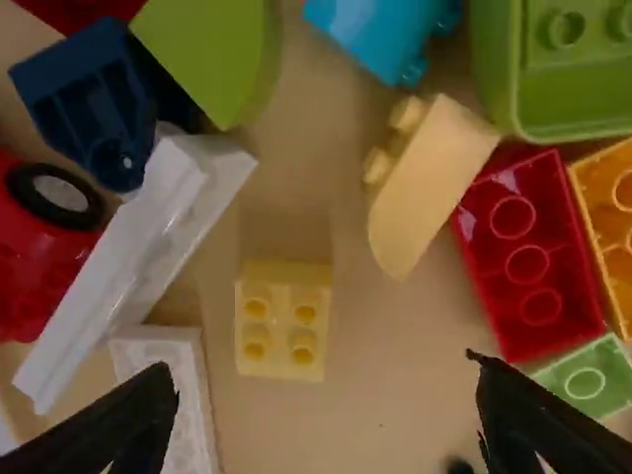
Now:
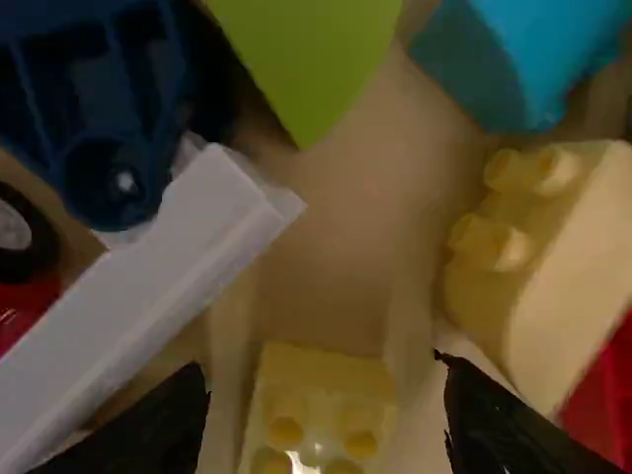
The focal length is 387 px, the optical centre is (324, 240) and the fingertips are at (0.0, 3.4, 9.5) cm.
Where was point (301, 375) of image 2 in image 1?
[266, 276]
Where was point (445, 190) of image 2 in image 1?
[360, 132]
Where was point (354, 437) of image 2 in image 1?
[301, 311]
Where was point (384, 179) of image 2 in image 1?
[313, 131]
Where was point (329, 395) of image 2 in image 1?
[283, 286]
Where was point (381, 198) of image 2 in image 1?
[313, 145]
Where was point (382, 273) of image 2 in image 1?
[324, 199]
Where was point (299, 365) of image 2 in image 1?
[266, 271]
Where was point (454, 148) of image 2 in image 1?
[360, 100]
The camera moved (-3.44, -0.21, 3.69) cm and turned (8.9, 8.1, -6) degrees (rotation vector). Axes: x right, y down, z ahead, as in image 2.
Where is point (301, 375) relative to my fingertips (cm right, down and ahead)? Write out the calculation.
In image 1: (266, 276)
Lens distortion: small
Corrected for the turn = (266, 276) rotated by (-8.9, -8.1, 6) degrees = (199, 331)
Shift in x = 199 - 301 = -102 px
Pixels from centre = 199 - 324 = -125 px
Depth = (focal length · move right - pixels from centre · move ahead) / shift = (387 · (-3.44) - (-125) · 3.69) / (-102) = (-1331.28 - (-461.25)) / (-102) = -870.03 / (-102) = 8.5 cm
Right of the camera = (x - centre x) · depth / focal length = (301 - 324) · 8.5 / 387 = -0.5 cm
Down from the camera = (y - centre y) · depth / focal length = (375 - 240) · 8.5 / 387 = 3.0 cm
From the fingertips = (right, down, depth) - fingertips = (-0.5, 3.0, 8.5) - (0.0, 3.4, 9.5) = (-0.5, -0.4, -1.0) cm
Between the fingers? yes
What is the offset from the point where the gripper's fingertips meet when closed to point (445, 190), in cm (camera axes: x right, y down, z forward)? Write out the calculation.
In image 1: (360, 132)
Lens distortion: small
Corrected for the turn = (360, 132) rotated by (-8.9, -8.1, 6) degrees = (313, 196)
Shift in x = 313 - 445 = -132 px
Pixels from centre = 313 - 324 = -11 px
Depth = (focal length · move right - pixels from centre · move ahead) / shift = (387 · (-3.44) - (-11) · 3.69) / (-132) = (-1331.28 - (-40.59)) / (-132) = -1290.69 / (-132) = 9.8 cm
Right of the camera = (x - centre x) · depth / focal length = (445 - 324) · 9.8 / 387 = 3.1 cm
Down from the camera = (y - centre y) · depth / focal length = (190 - 240) · 9.8 / 387 = -1.3 cm
From the fingertips = (right, down, depth) - fingertips = (3.1, -1.3, 9.8) - (0.0, 3.4, 9.5) = (3.1, -4.7, 0.3) cm
Between the fingers? no
